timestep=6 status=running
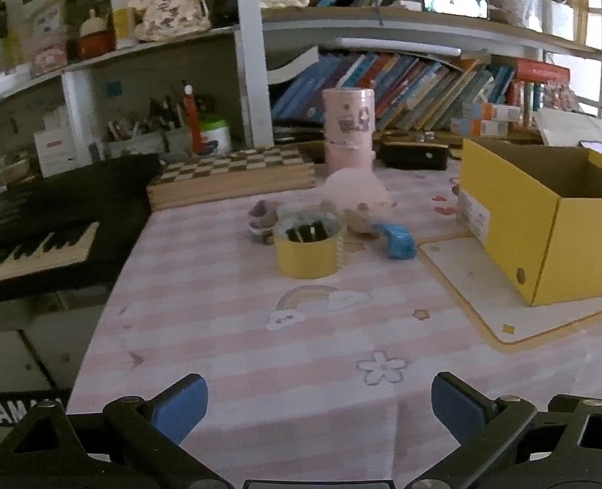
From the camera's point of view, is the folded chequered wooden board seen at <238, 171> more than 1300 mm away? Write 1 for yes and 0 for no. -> 0
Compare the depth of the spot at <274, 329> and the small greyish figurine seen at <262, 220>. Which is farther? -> The small greyish figurine seen at <262, 220>.
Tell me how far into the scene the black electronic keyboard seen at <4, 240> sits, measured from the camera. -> Roughly 553 mm.
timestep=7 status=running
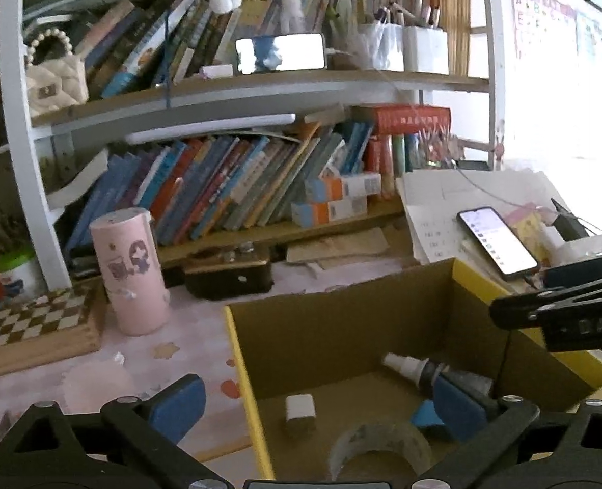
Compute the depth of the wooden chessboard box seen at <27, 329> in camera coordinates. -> Roughly 433 mm.
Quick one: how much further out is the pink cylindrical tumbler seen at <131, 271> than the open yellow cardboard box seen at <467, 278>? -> Roughly 113 mm.
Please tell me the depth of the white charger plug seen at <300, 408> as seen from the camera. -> Roughly 314 mm.
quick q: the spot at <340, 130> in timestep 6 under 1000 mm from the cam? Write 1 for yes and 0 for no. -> 1
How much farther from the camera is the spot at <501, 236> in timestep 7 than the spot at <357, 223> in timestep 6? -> 97 mm.
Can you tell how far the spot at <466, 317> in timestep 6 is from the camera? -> Roughly 323 mm.
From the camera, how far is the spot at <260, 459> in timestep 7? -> Roughly 162 mm.
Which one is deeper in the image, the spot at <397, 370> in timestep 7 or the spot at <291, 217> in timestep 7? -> The spot at <291, 217> in timestep 7.
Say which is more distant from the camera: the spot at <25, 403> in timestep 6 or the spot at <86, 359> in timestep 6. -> The spot at <25, 403> in timestep 6.
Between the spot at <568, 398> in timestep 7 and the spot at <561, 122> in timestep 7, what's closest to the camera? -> The spot at <568, 398> in timestep 7.
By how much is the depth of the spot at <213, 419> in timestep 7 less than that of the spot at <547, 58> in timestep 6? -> 605 mm.
